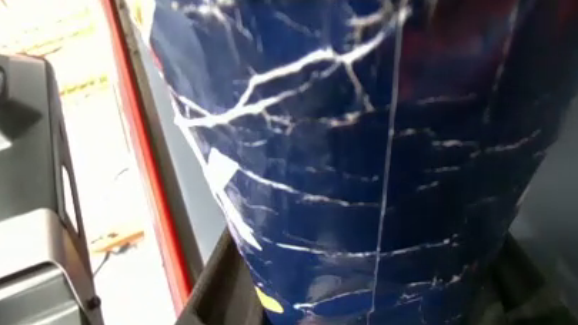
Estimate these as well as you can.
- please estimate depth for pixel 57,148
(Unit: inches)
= 17
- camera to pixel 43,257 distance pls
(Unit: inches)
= 14
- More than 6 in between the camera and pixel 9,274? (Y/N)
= Y
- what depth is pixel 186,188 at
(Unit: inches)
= 9
